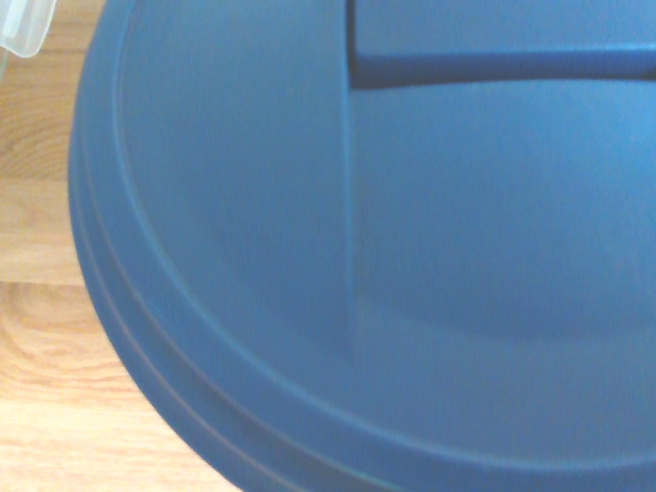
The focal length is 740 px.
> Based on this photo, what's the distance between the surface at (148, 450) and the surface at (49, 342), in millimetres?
Roughly 65 mm in a straight line.
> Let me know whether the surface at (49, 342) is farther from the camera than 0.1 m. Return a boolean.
True
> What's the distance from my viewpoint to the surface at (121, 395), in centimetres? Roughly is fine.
Its depth is about 32 cm.
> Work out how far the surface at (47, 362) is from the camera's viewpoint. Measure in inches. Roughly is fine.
Looks like 13 in.
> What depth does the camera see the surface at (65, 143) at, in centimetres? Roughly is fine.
Roughly 36 cm.
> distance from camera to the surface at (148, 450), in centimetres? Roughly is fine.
About 31 cm.
